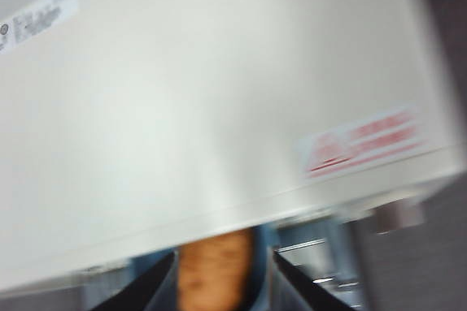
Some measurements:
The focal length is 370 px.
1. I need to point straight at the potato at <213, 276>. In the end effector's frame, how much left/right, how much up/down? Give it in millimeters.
left 10 millimetres, down 85 millimetres
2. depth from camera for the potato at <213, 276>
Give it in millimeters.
270 millimetres
